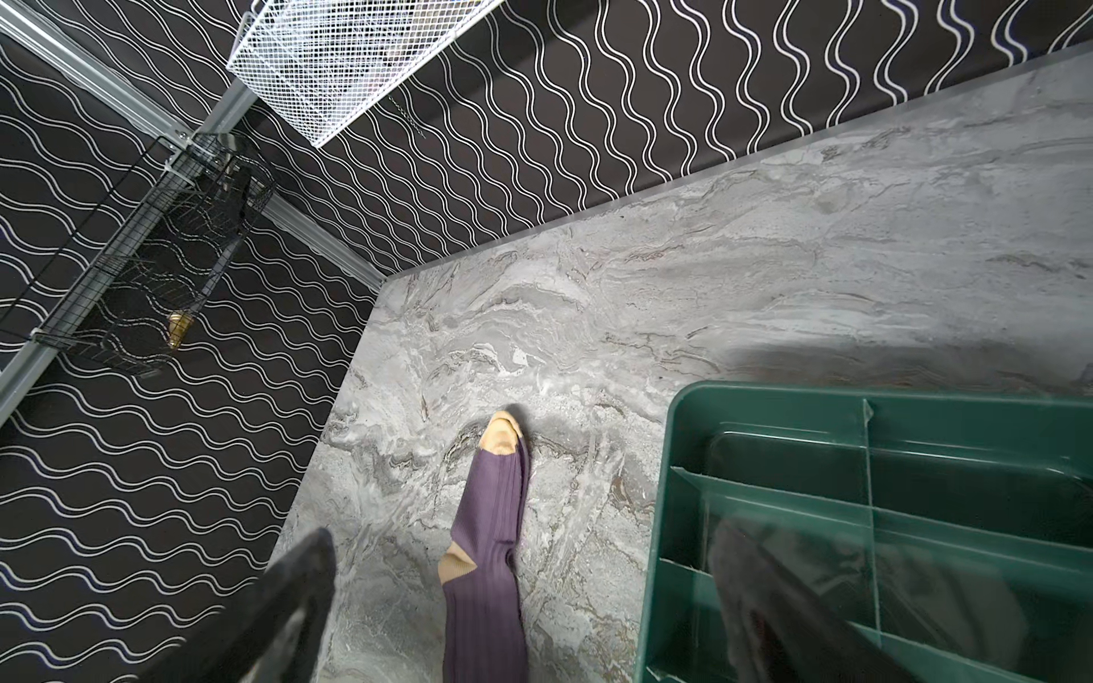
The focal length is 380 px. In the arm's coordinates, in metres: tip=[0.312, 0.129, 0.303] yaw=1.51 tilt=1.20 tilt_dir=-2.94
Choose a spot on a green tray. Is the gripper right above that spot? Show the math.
Green tray: at (920, 501)
Where the gripper would land: (739, 609)
Error right in the picture ≈ 0.131 m
Error up in the picture ≈ 0.052 m
Picture right, in the arm's axes = (cos(yaw), sin(yaw)) = (cos(1.51), sin(1.51)) = (0.061, 0.998)
Picture up, in the arm's axes = (-sin(yaw), cos(yaw)) = (-0.998, 0.061)
Move = error right × picture right + error up × picture up = 0.131 × (0.061, 0.998) + 0.052 × (-0.998, 0.061) = (-0.044, 0.134) m
Goal = tip + move = (0.312, 0.129) + (-0.044, 0.134) = (0.268, 0.263) m
Distance to move = √((-0.044)² + 0.134²) = 0.141 m
Lined up (within 0.02 m)? 0.141 ≥ 0.02, so no
